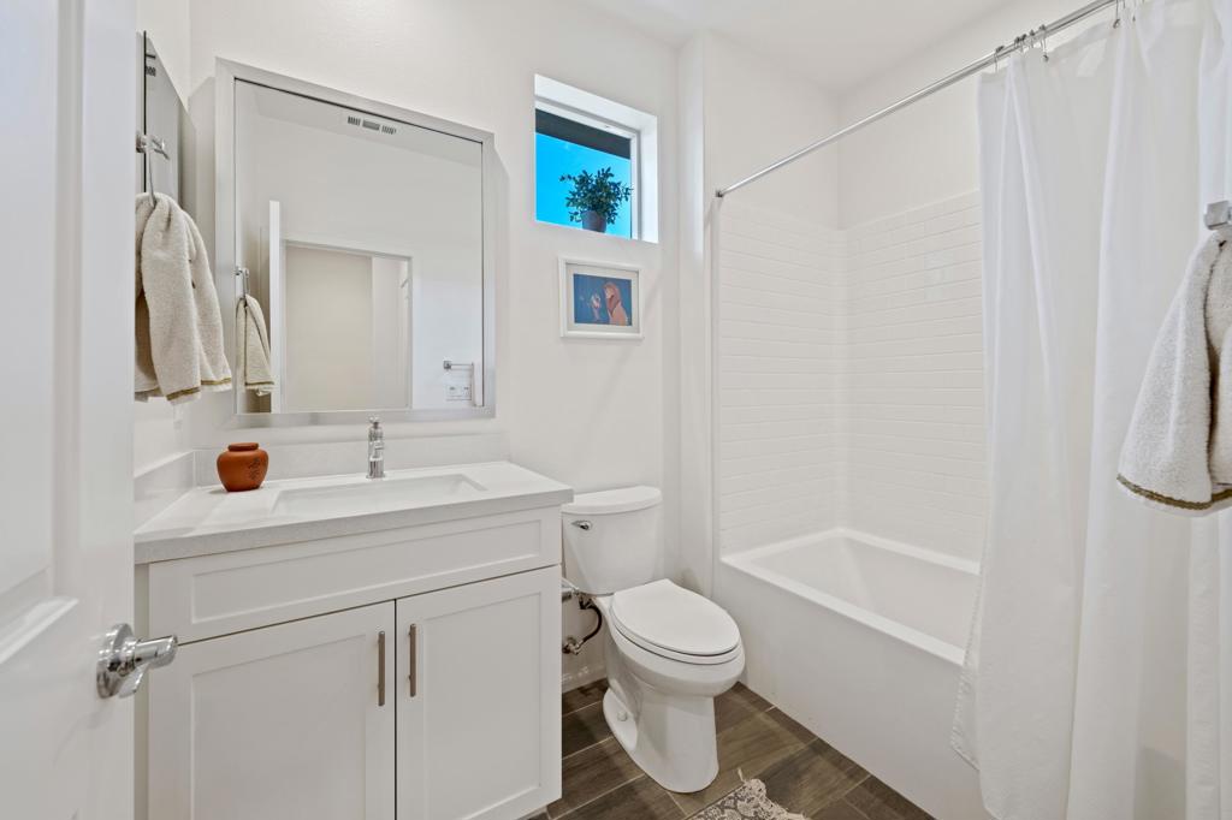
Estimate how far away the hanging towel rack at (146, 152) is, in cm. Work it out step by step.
Edges: (140, 133), (151, 201)
Actual size ~ 12.2 cm
Apparent size = sqrt((151 - 140)**2 + (201 - 133)**2) = 69 px
Focal length ~ 480 px
Depth = focal length * actual size / apparent size = 480 * 12.2 / 69 = 84.9 cm
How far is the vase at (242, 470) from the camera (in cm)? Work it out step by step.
Edges: (216, 465), (268, 465)
Actual size ~ 14.3 cm
Apparent size = 268 - 216 = 52 px
Depth = focal length * actual size / apparent size = 480 * 14.3 / 52 = 132.0 cm
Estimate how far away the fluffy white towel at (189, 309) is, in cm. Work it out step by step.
Edges: (174, 199), (174, 402)
Actual size ~ 35.2 cm
Apparent size = 402 - 199 = 203 px
Depth = focal length * actual size / apparent size = 480 * 35.2 / 203 = 83.2 cm
